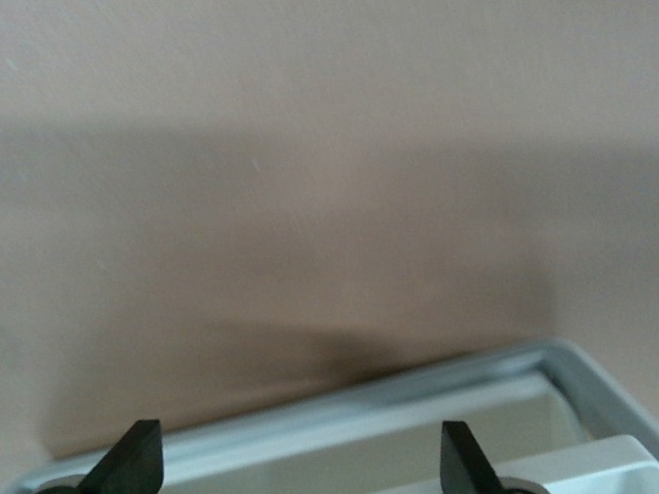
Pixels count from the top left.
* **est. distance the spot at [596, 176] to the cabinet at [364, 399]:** 139 millimetres
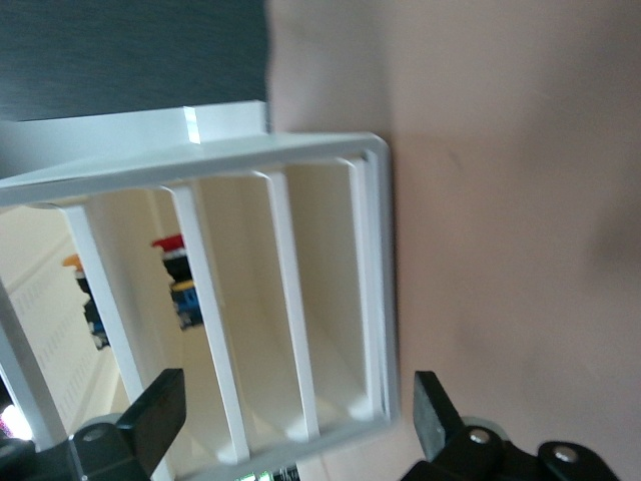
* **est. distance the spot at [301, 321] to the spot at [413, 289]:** 94 millimetres
